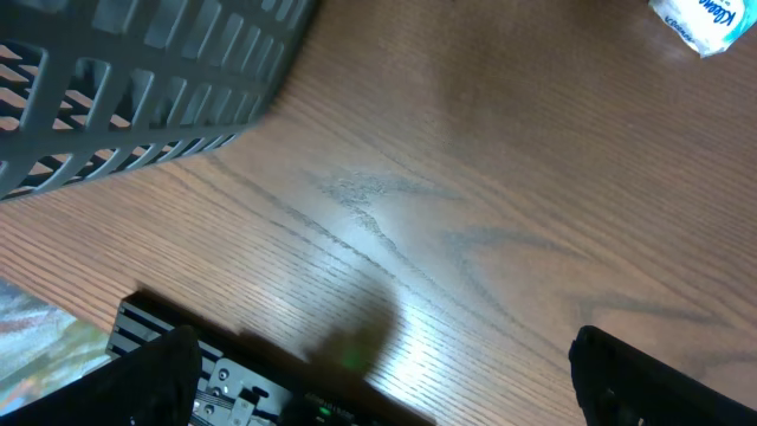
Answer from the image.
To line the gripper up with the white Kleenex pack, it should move 202 mm right and 75 mm up.
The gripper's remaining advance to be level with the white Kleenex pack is 189 mm.
